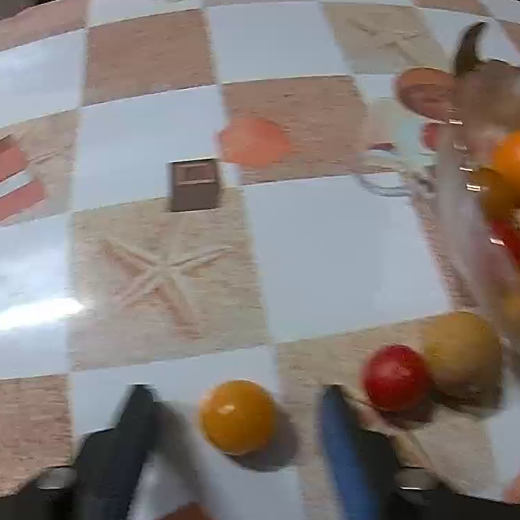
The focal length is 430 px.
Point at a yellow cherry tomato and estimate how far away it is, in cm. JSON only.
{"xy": [236, 415], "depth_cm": 10.9}
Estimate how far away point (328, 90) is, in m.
0.18
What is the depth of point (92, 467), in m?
0.08
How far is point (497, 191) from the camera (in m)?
0.13
